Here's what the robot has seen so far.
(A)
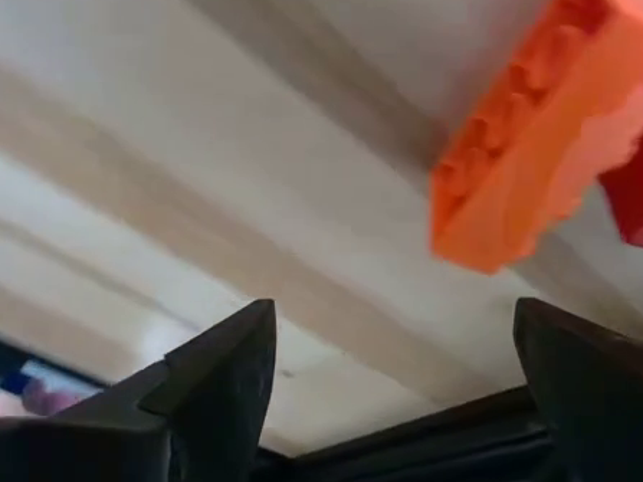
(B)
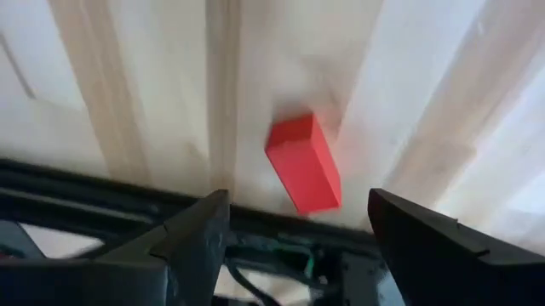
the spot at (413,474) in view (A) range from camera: 27.5 cm
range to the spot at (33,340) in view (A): 27.1 cm
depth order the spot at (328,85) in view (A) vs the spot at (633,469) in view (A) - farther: The spot at (328,85) in view (A)
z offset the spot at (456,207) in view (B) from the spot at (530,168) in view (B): 3.2 cm
